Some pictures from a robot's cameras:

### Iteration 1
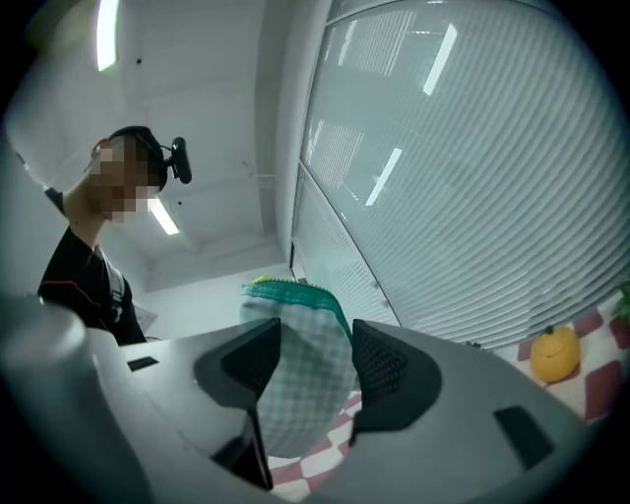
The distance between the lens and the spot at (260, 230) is three hundred nine centimetres.
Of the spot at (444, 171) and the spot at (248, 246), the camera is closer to the spot at (444, 171).
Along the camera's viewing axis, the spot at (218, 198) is two hundred seventeen centimetres out.

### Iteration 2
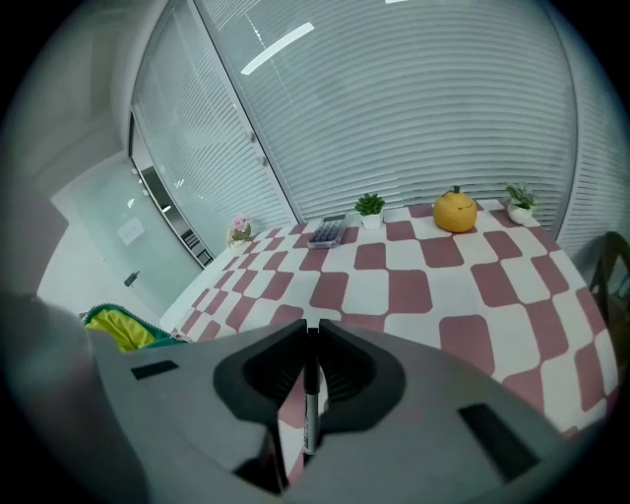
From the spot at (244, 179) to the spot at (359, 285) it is sixty-two centimetres.
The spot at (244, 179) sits fifty-eight centimetres from the camera.
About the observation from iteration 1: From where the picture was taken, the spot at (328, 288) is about one hundred twenty-four centimetres away.
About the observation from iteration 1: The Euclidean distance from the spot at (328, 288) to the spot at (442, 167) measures one hundred twelve centimetres.
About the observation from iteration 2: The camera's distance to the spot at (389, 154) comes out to thirty-five centimetres.
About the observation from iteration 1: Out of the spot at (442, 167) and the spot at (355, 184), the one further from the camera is the spot at (355, 184).
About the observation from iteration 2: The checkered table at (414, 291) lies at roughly twenty centimetres from the camera.
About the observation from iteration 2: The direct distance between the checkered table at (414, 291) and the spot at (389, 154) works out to thirty-six centimetres.
